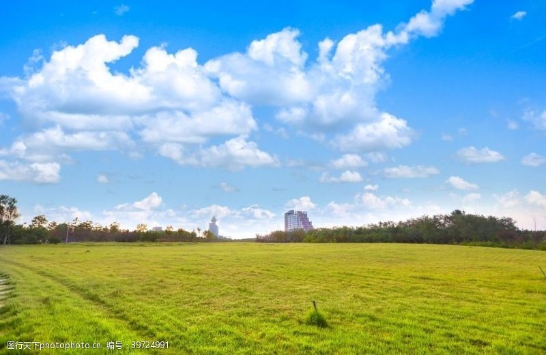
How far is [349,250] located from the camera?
66.6 metres

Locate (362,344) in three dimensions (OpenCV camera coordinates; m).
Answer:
(2.57, 4.83, 10.54)

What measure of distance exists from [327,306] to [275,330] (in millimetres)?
4224

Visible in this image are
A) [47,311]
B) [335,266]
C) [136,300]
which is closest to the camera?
[47,311]

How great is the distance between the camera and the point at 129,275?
2752 cm

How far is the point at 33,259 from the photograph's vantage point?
4775 cm

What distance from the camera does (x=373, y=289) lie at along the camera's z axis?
20.2m

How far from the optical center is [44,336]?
10781 mm

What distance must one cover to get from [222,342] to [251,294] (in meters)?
8.39

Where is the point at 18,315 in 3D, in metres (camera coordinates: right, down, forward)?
(-9.39, 5.12, 13.48)

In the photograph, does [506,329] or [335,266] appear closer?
[506,329]

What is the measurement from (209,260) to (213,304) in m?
27.3

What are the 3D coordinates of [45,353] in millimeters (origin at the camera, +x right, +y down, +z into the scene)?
(-5893, 4577, 9453)

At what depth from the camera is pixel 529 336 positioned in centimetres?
1153

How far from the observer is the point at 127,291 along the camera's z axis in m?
19.7

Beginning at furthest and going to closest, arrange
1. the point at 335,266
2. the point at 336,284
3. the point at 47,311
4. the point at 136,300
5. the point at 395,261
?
the point at 395,261
the point at 335,266
the point at 336,284
the point at 136,300
the point at 47,311

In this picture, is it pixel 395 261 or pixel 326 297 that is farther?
pixel 395 261

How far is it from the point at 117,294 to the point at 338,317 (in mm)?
11504

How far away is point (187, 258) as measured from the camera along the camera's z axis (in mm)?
46969

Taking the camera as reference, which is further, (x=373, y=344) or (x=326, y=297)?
(x=326, y=297)

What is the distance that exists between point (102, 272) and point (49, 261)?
17568 mm

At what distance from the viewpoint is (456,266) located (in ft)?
123

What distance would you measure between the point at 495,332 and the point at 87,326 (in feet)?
44.3
